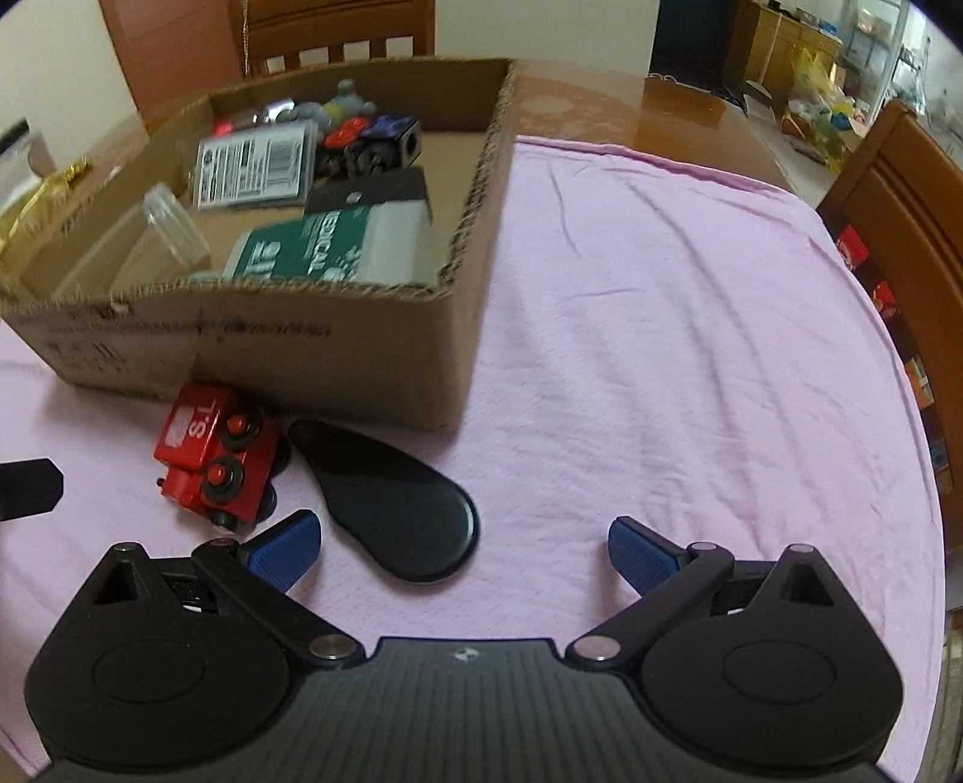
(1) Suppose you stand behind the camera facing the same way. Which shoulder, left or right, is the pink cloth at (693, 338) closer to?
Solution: right
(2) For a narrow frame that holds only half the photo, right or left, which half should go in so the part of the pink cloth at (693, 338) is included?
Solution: right
